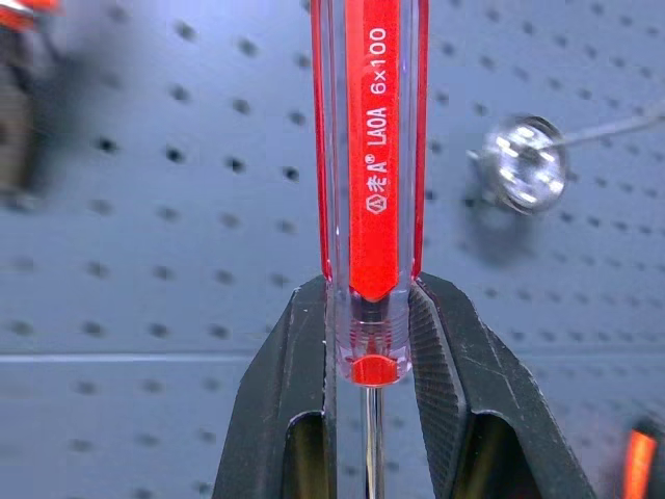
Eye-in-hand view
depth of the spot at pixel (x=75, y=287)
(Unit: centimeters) 17 cm
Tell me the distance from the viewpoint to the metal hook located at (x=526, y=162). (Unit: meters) 0.22 m
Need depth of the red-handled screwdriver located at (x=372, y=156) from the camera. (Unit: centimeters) 9 cm
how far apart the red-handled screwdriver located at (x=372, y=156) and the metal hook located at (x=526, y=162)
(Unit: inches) 7 in
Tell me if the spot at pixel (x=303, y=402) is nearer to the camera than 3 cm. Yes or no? no
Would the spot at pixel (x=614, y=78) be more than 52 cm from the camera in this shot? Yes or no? no
